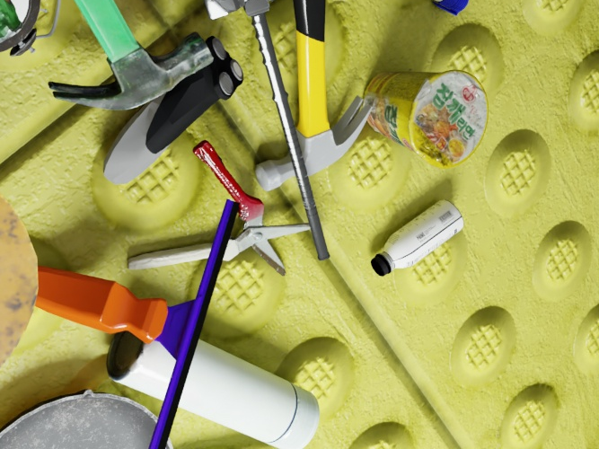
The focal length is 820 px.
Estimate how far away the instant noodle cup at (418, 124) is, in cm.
84.7
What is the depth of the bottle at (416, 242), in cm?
92.4
